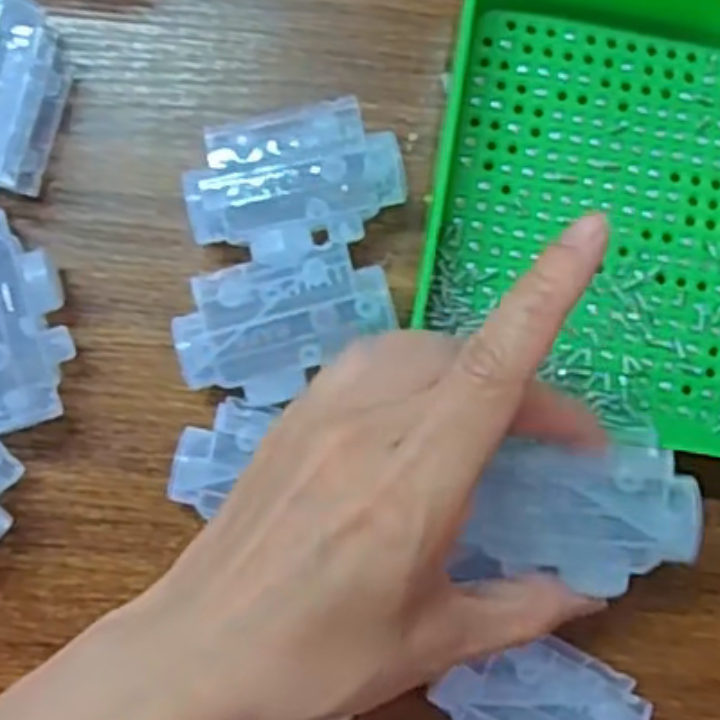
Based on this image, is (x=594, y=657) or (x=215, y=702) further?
(x=594, y=657)

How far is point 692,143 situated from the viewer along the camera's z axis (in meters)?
0.354

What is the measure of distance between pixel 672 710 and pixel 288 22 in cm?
26.9

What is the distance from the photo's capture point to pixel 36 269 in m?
0.332

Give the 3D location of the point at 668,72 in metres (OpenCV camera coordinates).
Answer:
(0.105, -0.098, 0.355)

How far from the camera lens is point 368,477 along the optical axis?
263mm

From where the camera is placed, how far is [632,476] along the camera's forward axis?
0.297m

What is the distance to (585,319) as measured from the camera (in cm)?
35.1

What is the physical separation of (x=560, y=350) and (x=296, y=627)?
137 mm

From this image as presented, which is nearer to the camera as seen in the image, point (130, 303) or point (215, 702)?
point (215, 702)

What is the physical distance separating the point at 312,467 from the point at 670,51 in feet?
0.645

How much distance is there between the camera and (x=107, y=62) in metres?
0.354

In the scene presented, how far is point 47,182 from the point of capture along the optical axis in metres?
0.352

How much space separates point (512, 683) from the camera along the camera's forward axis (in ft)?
1.094

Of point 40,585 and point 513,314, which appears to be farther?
point 40,585

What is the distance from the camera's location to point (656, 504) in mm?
302

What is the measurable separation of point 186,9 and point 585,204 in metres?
0.153

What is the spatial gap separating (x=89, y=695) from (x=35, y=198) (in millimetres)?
164

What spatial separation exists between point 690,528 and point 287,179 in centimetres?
16.0

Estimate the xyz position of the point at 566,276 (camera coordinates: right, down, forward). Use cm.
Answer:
(5.0, -2.1, 25.7)

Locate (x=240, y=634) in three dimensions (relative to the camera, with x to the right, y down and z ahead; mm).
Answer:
(-30, 68, 267)
